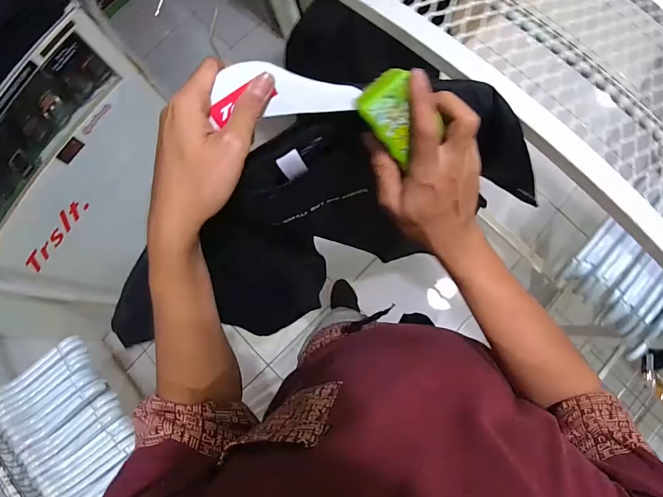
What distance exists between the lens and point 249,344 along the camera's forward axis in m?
1.481

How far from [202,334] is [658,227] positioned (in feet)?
1.610

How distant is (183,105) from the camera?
0.867 ft

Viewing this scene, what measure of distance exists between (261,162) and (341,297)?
1.153 meters

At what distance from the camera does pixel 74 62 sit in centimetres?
68.2

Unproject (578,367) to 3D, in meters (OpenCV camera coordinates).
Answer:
(0.243, 0.130, 0.350)

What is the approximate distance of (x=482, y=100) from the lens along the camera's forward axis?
0.383 meters

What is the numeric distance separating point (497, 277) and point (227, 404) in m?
0.290

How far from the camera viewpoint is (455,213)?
351mm

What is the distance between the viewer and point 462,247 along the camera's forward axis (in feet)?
1.208

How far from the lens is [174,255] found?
28.9cm

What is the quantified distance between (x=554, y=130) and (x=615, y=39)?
0.197m

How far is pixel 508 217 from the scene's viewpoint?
1.502 metres

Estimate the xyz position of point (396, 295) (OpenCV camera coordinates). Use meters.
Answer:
(0.247, 0.186, 1.575)

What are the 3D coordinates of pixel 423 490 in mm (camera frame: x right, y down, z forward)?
(48, 144, 207)

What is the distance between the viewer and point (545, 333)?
0.362m
